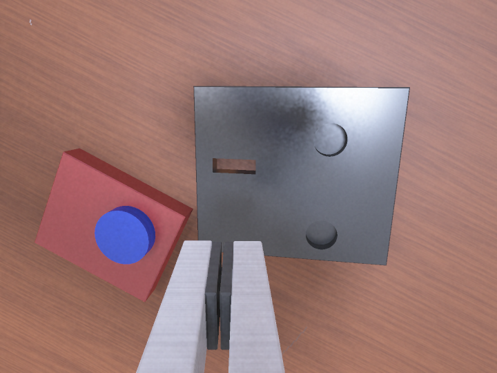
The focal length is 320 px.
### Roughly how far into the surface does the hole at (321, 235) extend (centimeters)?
Approximately 0.5 cm

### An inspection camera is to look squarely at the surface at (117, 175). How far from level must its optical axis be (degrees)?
Approximately 1°

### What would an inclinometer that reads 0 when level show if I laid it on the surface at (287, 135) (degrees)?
Approximately 0°

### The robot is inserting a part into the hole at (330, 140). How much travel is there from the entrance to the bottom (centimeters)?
Approximately 0.6 cm

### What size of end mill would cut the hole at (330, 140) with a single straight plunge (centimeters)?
Approximately 1.4 cm

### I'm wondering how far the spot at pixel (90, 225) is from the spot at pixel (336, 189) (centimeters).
Approximately 12.0 cm

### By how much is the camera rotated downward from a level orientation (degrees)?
Approximately 73°

